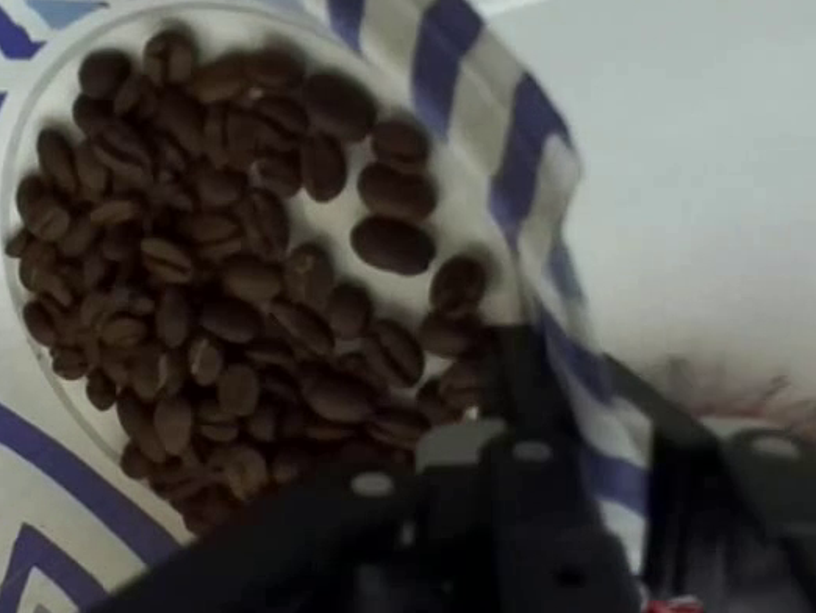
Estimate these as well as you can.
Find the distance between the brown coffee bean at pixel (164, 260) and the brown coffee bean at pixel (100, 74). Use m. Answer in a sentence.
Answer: The segment joining the brown coffee bean at pixel (164, 260) and the brown coffee bean at pixel (100, 74) has a length of 0.032m.
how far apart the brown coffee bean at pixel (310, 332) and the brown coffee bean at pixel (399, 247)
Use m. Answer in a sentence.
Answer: The actual distance between the brown coffee bean at pixel (310, 332) and the brown coffee bean at pixel (399, 247) is close to 0.023m.
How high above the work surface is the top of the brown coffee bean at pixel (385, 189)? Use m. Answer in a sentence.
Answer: Measured up from the work surface, the highest point of the brown coffee bean at pixel (385, 189) is at 0.113m.
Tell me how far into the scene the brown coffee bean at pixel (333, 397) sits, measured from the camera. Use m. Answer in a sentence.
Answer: The image puts the brown coffee bean at pixel (333, 397) at a depth of 0.188m.
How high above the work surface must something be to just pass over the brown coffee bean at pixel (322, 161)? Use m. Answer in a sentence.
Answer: Measured up from the work surface, the highest point of the brown coffee bean at pixel (322, 161) is at 0.113m.
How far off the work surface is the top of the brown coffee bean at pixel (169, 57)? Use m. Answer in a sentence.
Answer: Measured up from the work surface, the highest point of the brown coffee bean at pixel (169, 57) is at 0.113m.
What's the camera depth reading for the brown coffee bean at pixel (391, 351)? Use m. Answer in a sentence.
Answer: The brown coffee bean at pixel (391, 351) is at a depth of 0.183m.
